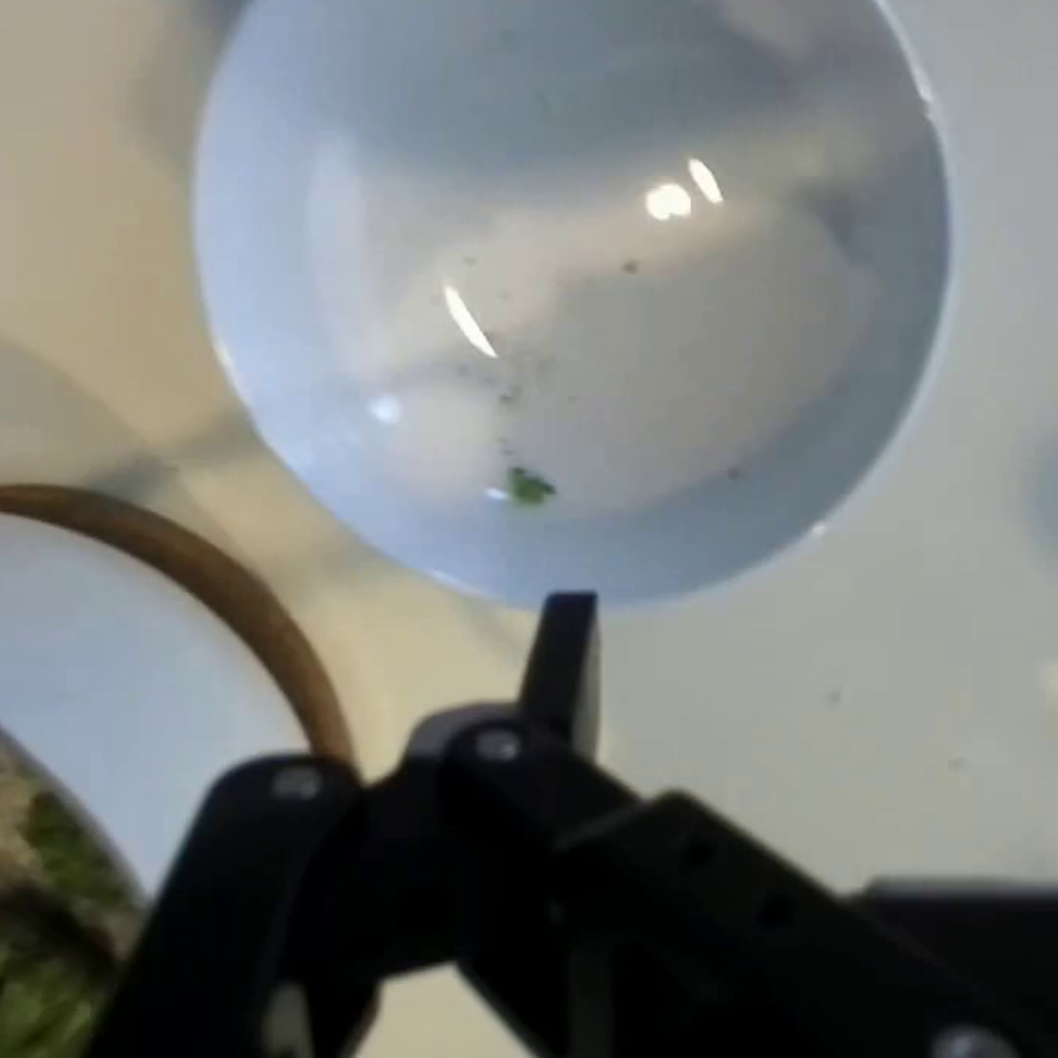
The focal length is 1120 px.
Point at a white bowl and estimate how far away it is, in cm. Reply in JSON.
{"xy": [573, 210], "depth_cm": 30.7}
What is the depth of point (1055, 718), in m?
0.34
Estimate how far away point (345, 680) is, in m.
0.34
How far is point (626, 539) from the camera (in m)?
0.30
